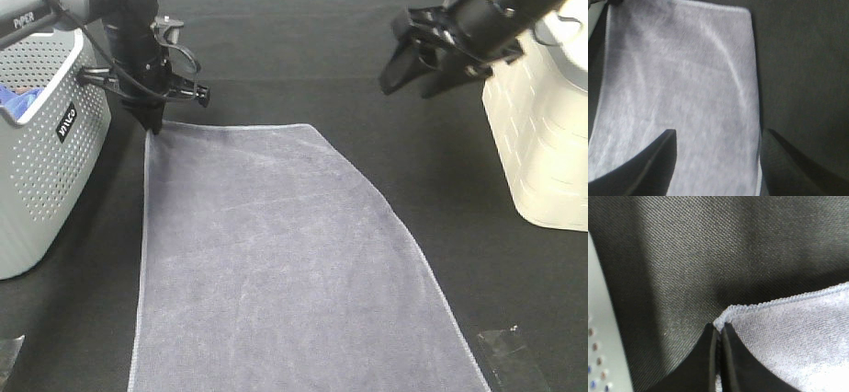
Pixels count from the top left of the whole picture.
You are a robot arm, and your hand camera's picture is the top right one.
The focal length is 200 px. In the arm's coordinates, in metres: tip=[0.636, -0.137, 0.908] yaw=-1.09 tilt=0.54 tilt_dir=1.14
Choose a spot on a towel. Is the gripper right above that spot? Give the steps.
Towel: pixel (677, 81)
Spot straight below the gripper: (758, 120)
Gap right in the picture ≈ -0.132 m
Gap up in the picture ≈ 0.059 m
Picture right, in the arm's axes = (cos(yaw), sin(yaw)) = (cos(-1.09), sin(-1.09)) = (0.462, -0.887)
Picture up, in the arm's axes = (-sin(yaw), cos(yaw)) = (0.887, 0.462)
Move = gap right × picture right + gap up × picture up = -0.132 × (0.462, -0.887) + 0.059 × (0.887, 0.462) = (-0.009, 0.144) m
Target = tip + move = (0.636, -0.137) + (-0.009, 0.144) = (0.627, 0.007) m
Distance to move = √((-0.009)² + 0.144²) = 0.144 m
Lined up (within 0.02 m)? 0.144 ≥ 0.02, so no
